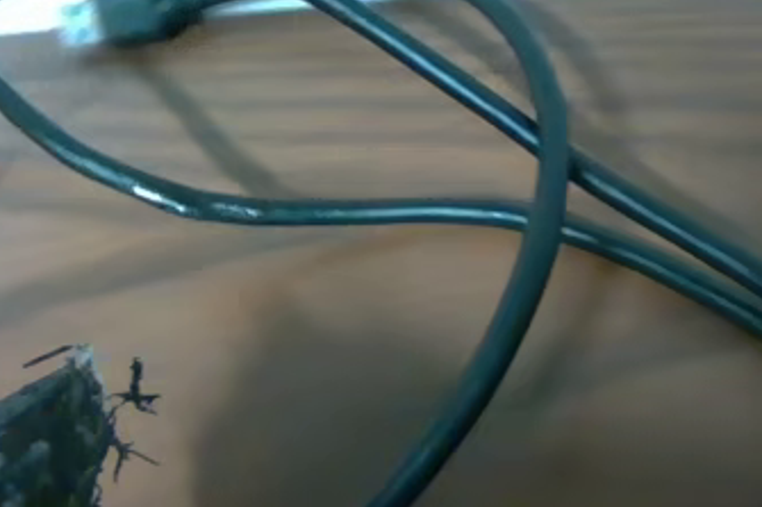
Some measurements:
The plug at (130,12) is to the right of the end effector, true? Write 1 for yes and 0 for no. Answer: 0
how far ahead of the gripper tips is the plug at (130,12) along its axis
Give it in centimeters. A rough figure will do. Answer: 10 centimeters
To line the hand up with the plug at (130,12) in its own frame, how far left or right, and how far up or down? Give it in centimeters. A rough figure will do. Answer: left: 8 centimeters, then up: 3 centimeters
